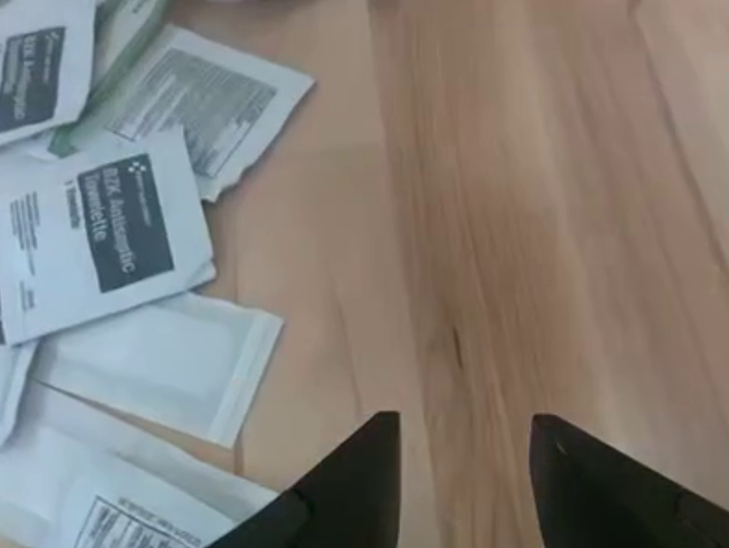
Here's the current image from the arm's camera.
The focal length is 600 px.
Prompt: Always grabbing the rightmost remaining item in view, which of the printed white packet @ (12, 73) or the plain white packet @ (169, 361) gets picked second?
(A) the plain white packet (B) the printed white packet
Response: B

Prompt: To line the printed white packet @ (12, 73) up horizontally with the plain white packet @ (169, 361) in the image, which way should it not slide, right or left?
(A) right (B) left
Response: B

